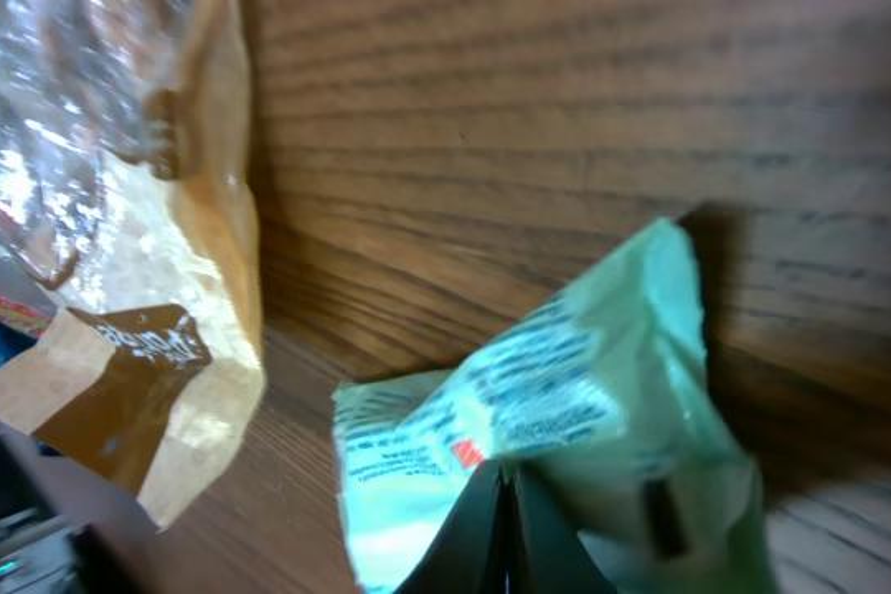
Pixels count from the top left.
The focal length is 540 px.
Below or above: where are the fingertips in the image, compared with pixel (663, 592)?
above
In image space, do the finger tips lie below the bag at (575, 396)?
yes
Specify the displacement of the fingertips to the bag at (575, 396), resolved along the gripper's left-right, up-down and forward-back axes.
right: 0.4 inches / up: 0.8 inches / back: 0.0 inches
